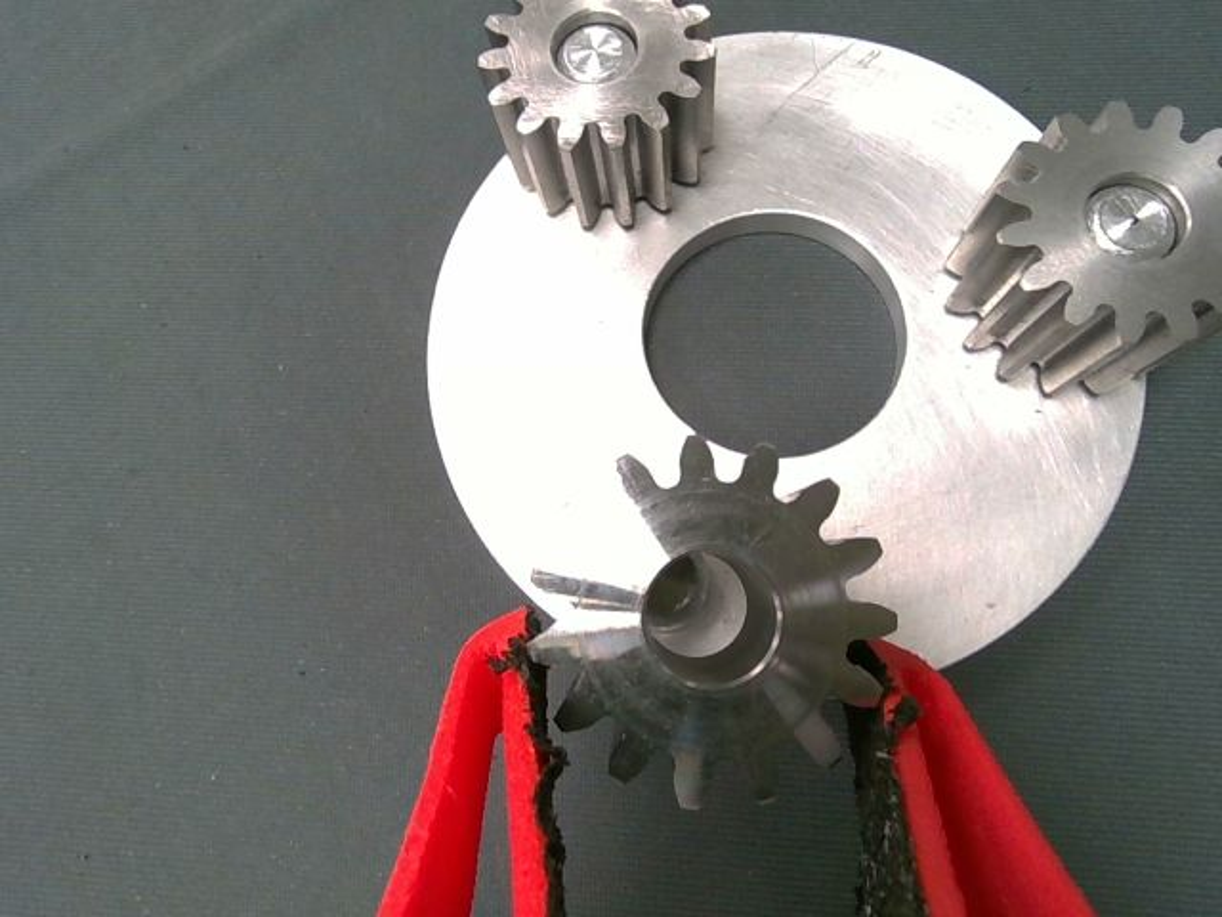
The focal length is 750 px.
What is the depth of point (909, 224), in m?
0.147
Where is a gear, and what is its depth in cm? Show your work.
Position in the image: (1089, 266)
Endpoints: (1084, 125), (1084, 383)
Span in pixels = 383 - 125 = 258 px
Real span: about 4.2 cm
Distance = focal length * real span / span in pixels = 750 * 4.2 / 258 = 12.2 cm
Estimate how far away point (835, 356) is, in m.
0.148
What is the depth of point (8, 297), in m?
0.163
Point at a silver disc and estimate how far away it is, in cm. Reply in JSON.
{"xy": [860, 148], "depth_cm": 15.1}
